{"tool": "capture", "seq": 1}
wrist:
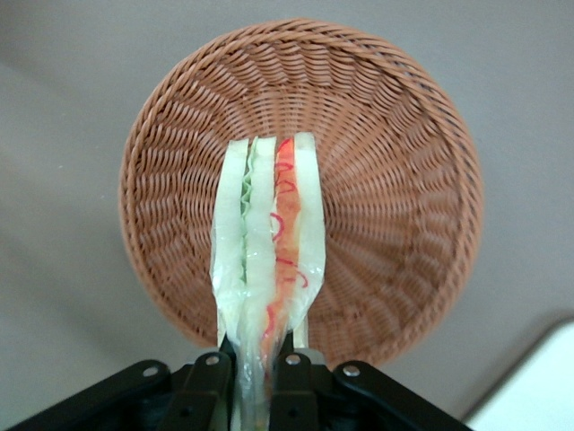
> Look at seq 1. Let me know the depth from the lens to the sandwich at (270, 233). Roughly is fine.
approx. 6 inches
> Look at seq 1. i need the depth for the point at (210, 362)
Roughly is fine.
approx. 5 inches
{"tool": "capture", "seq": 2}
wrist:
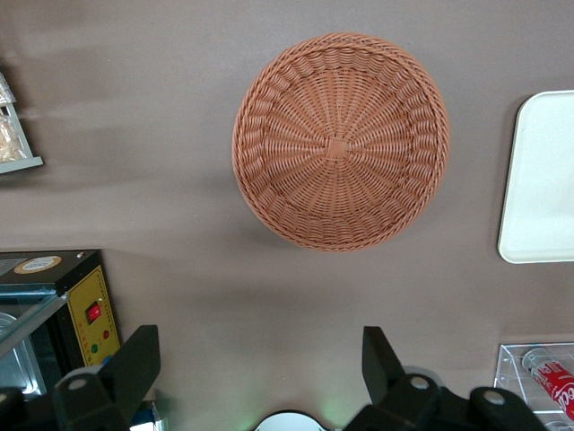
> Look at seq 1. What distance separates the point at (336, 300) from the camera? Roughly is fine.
approx. 13 inches
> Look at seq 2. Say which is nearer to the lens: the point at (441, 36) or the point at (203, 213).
the point at (441, 36)
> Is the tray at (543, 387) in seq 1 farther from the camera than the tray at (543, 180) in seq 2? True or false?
false
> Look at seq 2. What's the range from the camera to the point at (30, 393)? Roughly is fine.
approx. 21 inches
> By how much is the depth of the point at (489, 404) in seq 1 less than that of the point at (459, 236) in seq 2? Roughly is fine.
9 inches
